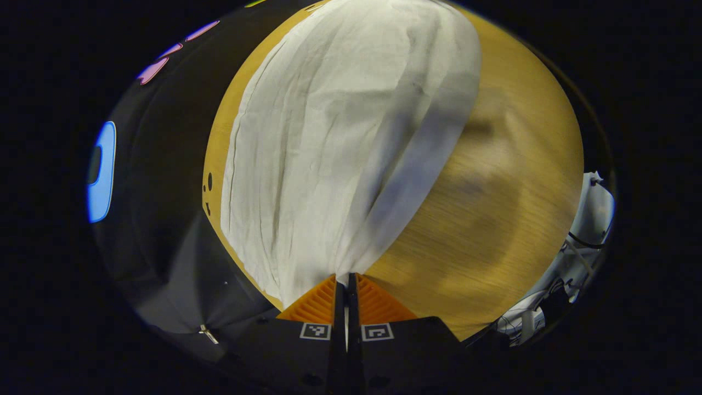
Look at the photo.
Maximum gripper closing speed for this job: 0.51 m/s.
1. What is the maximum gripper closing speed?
The maximum gripper closing speed is 0.51 m/s.
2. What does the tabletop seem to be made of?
It seems to be made of wood, or something with a wood-grain finish.
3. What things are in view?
Pale cloth, wooden surface, gripper with orange fingers, square markers, cables
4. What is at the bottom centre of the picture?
It is a gripper with two jaws.
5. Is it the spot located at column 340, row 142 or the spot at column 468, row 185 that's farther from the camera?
The spot located at column 340, row 142 is further away.
